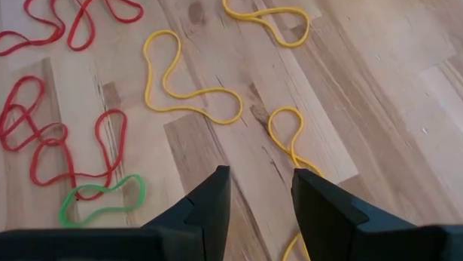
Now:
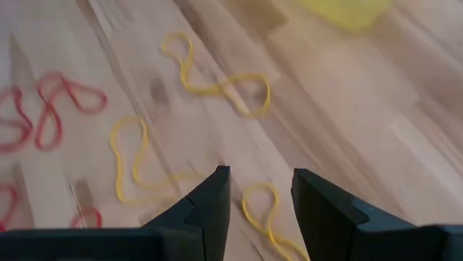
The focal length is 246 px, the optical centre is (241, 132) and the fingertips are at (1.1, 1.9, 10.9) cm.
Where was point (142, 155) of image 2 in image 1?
[174, 67]
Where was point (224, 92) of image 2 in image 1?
[262, 20]
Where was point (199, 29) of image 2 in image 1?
out of view
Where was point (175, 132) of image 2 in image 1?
[209, 51]
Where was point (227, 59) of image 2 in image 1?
out of view
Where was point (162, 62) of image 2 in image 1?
out of view
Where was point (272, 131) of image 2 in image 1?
[306, 63]
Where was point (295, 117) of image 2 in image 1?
[330, 53]
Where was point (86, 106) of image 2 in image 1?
[121, 15]
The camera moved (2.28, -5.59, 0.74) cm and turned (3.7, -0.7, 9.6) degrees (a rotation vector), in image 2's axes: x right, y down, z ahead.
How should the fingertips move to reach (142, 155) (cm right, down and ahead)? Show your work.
In image 1: (174, 67)
Lens distortion: small
With the camera's turn undone = (174, 67) rotated by (-3.7, 0.7, -9.6) degrees = (170, 95)
Disparity in y = 95 − 155 = -60 px
Pixels from centre = 95 − 132 = -37 px
Depth = (focal length × move down − pixels from centre × move ahead) ÷ disparity = (246 × (-5.59) − (-37) × 0.74) ÷ (-60) = (-1375.14 − (-27.38)) ÷ (-60) = -1347.76 ÷ (-60) = 22.5 cm
Right of the camera = (x − centre x) × depth ÷ focal length = (142 − 241) × 22.5 ÷ 246 = -9.1 cm
Down from the camera = (y − centre y) × depth ÷ focal length = (155 − 132) × 22.5 ÷ 246 = 2.1 cm
From the fingertips = (right, down, depth) − fingertips = (-9.1, 2.1, 22.5) − (1.1, 1.9, 10.9) = (-10.2, 0.2, 11.6) cm
If I closed now, would that point be between the fingertips? no
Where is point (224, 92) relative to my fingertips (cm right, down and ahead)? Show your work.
In image 1: (262, 20)
Lens distortion: small
With the camera's turn undone = (262, 20) rotated by (-3.7, 0.7, -9.6) degrees = (247, 36)
Disparity in y = 36 − 92 = -56 px
Pixels from centre = 36 − 132 = -96 px
Depth = (focal length × move down − pixels from centre × move ahead) ÷ disparity = (246 × (-5.59) − (-96) × 0.74) ÷ (-56) = (-1375.14 − (-71.04)) ÷ (-56) = -1304.1 ÷ (-56) = 23.3 cm
Right of the camera = (x − centre x) × depth ÷ focal length = (224 − 241) × 23.3 ÷ 246 = -1.6 cm
Down from the camera = (y − centre y) × depth ÷ focal length = (92 − 132) × 23.3 ÷ 246 = -3.8 cm
From the fingertips = (right, down, depth) − fingertips = (-1.6, -3.8, 23.3) − (1.1, 1.9, 10.9) = (-2.7, -5.7, 12.4) cm
If I closed now, would that point be between the fingertips? no
